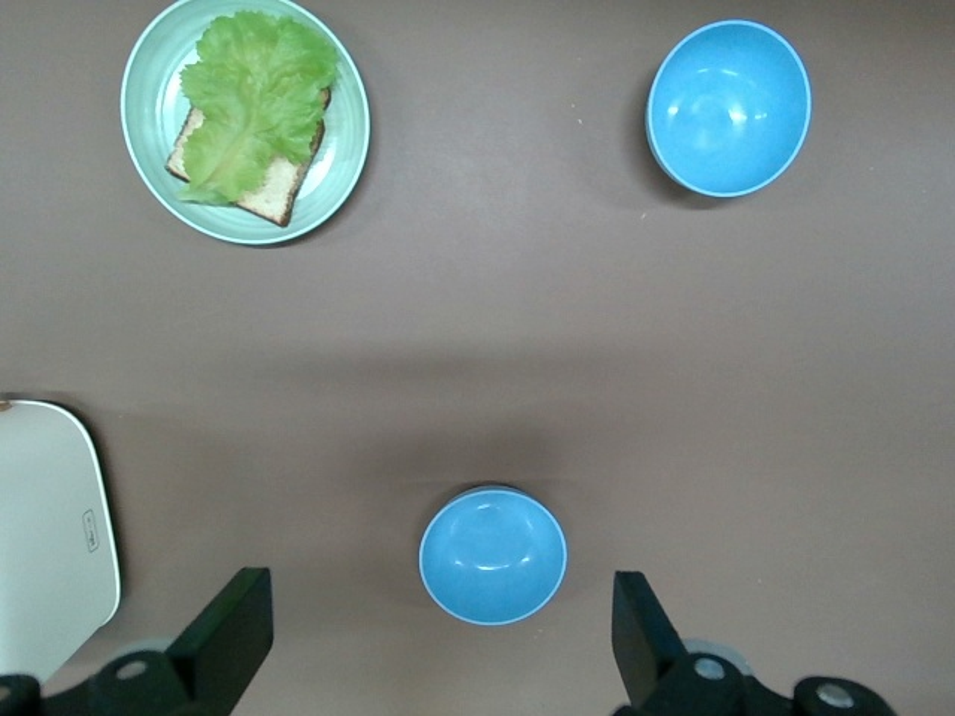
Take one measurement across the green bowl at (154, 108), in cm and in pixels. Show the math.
Real size ~ 20.1 cm
Edge pixels: (123, 122), (369, 122)
Size in the image = 369 - 123 = 246 px
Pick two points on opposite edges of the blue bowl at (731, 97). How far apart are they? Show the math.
Real size ~ 13.2 cm
Edge pixels: (654, 83), (806, 134)
Size in the image = sqrt((806 - 654)**2 + (134 - 83)**2) = 160 px
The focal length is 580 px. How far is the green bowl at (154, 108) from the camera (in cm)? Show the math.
Depth = focal length * real size / size in the image = 580 * 20.1 / 246 = 47.4 cm
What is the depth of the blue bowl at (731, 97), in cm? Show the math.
Depth = focal length * real size / size in the image = 580 * 13.2 / 160 = 47.9 cm
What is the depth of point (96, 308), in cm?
52.0
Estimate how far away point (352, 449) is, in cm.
55.6
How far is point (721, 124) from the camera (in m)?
0.512
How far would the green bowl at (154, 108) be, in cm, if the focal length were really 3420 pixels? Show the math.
Depth = focal length * real size / size in the image = 3420 * 20.1 / 246 = 279.4 cm
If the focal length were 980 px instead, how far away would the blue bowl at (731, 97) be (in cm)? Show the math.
Depth = focal length * real size / size in the image = 980 * 13.2 / 160 = 80.8 cm
